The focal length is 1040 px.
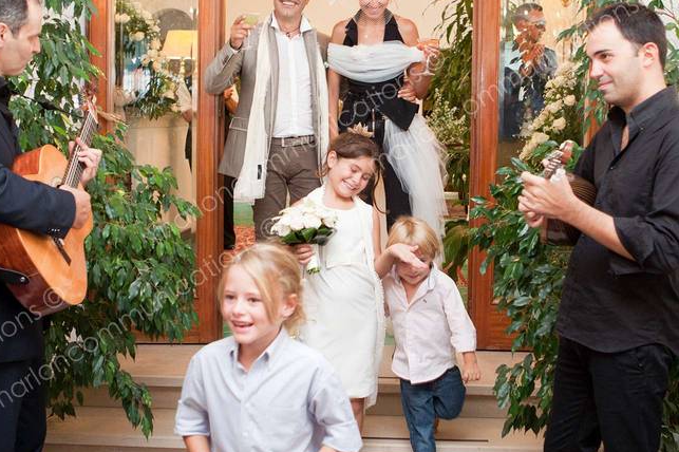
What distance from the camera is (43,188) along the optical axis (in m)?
2.74

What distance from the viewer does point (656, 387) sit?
2.78 m

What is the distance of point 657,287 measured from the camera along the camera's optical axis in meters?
2.78

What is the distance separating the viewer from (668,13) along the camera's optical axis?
150 inches

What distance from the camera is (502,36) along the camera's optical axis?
5309 millimetres

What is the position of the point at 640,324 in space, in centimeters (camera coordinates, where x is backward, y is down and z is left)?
(-276, 26, -79)

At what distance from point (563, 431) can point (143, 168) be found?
5.97 feet

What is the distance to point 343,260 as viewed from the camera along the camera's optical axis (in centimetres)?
393

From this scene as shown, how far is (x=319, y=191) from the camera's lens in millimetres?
4064

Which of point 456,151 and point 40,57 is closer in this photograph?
point 40,57

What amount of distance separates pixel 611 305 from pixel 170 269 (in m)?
1.71

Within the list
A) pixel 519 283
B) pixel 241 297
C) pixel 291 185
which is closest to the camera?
pixel 241 297

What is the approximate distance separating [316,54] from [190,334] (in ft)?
5.23

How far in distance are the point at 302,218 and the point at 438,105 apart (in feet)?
10.1

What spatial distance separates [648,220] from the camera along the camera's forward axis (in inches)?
103

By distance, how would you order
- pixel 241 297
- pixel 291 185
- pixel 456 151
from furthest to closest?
pixel 456 151, pixel 291 185, pixel 241 297

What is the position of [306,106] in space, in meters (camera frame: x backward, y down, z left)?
(-5.03, -0.58, 0.16)

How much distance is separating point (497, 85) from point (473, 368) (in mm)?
1863

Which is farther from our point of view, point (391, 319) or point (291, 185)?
point (291, 185)

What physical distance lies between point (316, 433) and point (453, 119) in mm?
4573

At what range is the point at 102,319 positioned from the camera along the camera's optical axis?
3.94m

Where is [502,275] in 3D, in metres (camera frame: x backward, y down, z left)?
(-3.78, 0.18, -0.59)

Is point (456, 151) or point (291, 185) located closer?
point (291, 185)
